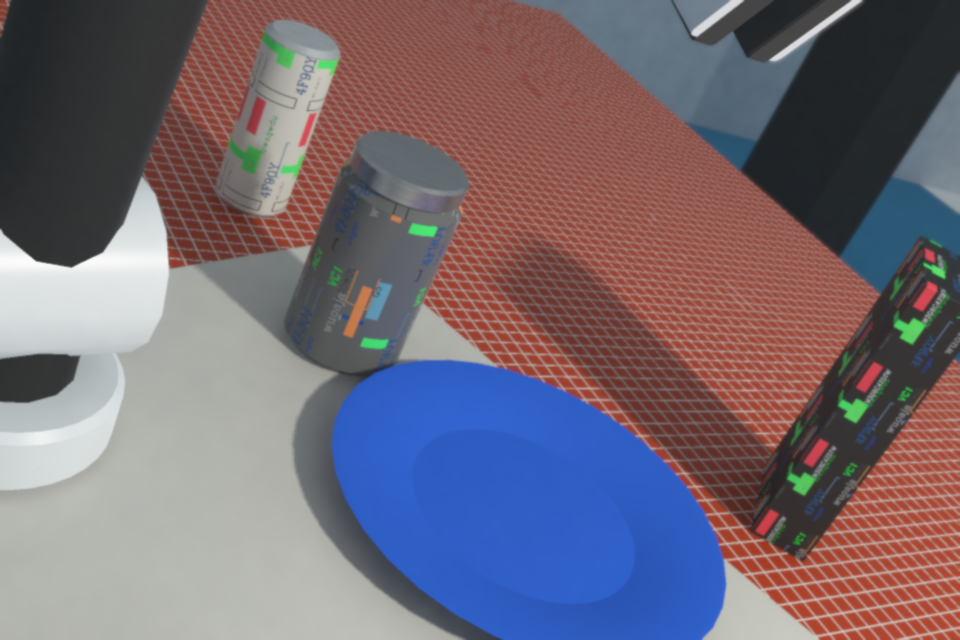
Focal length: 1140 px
The picture puts the can @ column 276, row 118 at a depth of 77.8 centimeters.
The depth of the plate @ column 525, row 507 is 65.4 centimeters.
In this image, the depth of the jar @ column 375, row 253 is roughly 65.0 centimeters.
Along the camera's viewing axis, the box @ column 862, row 401 is 68.1 centimeters out.
Relative to the camera, the point at column 75, row 66 sits at a depth of 41.8 centimeters.
